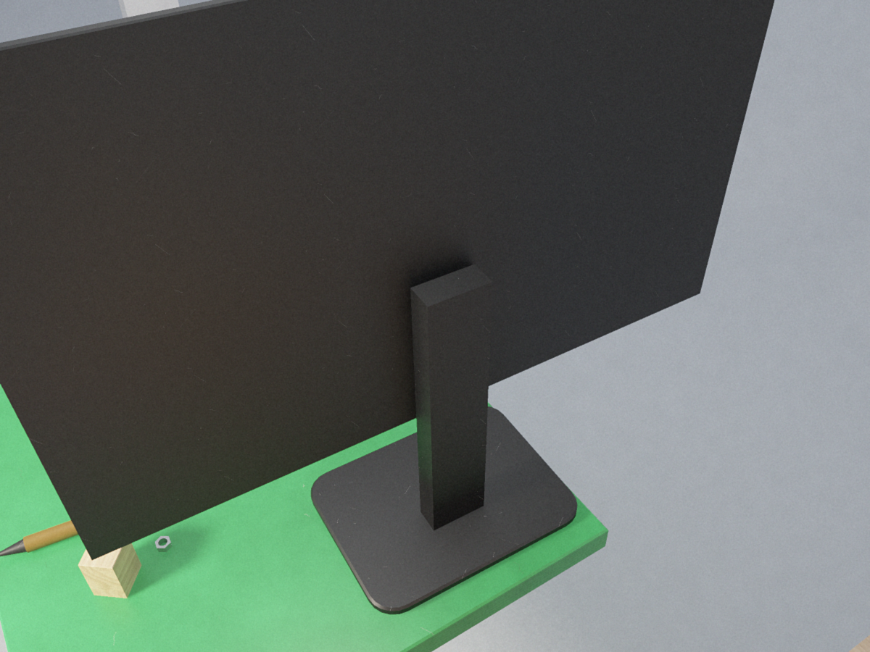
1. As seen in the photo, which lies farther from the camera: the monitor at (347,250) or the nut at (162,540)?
the nut
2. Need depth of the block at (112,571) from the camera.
69.1 cm
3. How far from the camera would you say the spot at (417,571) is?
72.4 cm
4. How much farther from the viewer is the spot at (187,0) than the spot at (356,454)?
273.4 cm
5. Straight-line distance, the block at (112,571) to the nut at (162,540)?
7.2 cm
